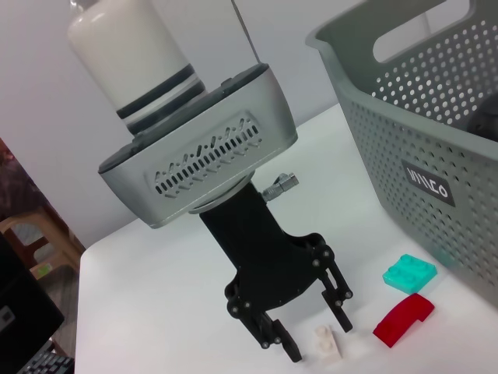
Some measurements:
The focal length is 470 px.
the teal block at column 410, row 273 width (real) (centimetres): 3.3
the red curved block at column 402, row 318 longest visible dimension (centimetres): 4.8
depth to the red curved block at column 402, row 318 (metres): 0.355
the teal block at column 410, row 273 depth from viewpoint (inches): 15.3
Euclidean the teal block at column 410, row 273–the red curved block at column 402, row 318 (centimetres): 4.7
